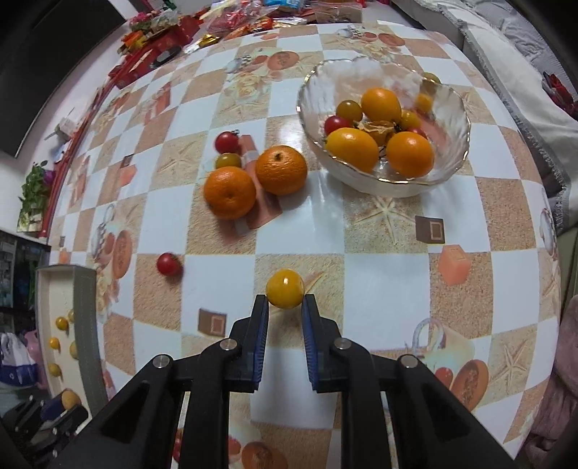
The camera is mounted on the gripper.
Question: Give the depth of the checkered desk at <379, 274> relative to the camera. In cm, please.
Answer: I'd say 13.9 cm.

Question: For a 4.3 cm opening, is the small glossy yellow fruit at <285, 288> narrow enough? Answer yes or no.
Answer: yes

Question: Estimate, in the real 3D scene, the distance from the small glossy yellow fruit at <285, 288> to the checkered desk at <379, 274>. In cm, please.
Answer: Just about 6.8 cm.

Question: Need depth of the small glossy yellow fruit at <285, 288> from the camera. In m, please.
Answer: The depth is 0.116 m.

